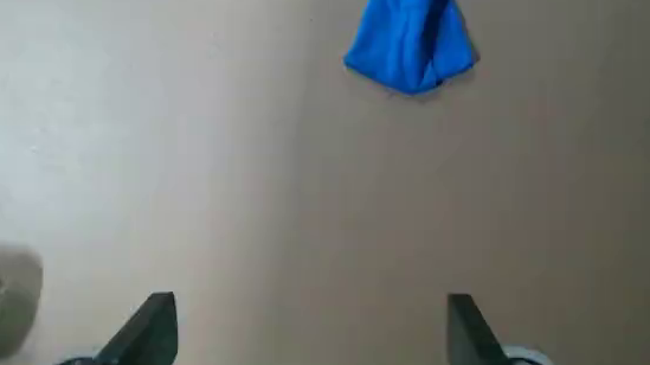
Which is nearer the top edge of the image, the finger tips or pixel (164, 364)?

The finger tips are nearer the top of the image than pixel (164, 364).

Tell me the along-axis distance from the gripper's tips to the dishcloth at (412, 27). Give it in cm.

40.2 centimetres more.

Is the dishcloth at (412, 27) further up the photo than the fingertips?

Yes.

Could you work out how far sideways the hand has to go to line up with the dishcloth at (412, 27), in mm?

Maybe 92 millimetres right.

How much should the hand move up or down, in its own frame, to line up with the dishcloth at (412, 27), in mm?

Move the gripper 138 millimetres up.

